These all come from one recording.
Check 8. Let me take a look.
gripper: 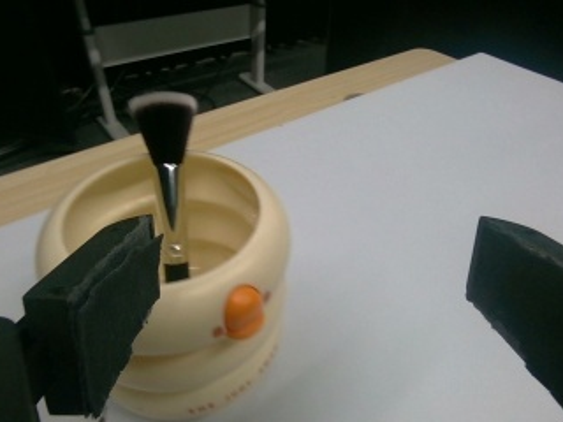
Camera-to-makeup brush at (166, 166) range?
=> 17.2 centimeters
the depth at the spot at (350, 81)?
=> 52.5 centimeters
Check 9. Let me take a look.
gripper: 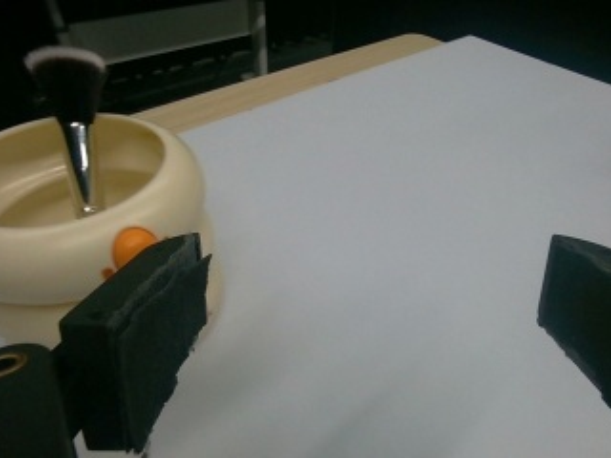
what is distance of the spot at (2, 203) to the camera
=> 19.8 centimeters
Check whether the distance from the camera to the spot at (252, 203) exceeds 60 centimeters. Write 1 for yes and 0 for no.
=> 0
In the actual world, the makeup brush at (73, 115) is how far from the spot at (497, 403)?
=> 23.9 centimeters
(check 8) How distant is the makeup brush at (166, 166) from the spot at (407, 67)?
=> 50.9 centimeters
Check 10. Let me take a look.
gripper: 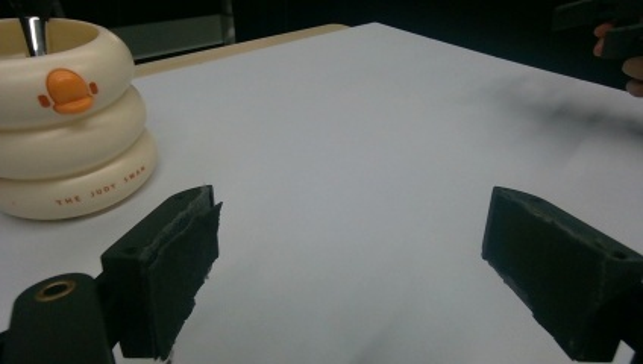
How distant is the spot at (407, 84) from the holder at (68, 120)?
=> 36.1 centimeters
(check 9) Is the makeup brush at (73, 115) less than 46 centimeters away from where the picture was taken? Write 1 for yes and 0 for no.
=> 1
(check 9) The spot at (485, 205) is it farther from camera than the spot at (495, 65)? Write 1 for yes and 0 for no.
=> 0
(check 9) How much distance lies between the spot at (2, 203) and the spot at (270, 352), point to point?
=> 14.3 centimeters
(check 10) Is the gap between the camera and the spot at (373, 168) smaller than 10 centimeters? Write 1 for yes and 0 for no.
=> 0
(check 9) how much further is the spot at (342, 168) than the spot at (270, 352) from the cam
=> 12.0 centimeters
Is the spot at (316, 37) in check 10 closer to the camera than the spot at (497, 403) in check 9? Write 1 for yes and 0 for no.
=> 0
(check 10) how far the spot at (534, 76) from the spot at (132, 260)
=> 58.2 centimeters
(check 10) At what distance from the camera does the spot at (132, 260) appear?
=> 6.0 centimeters
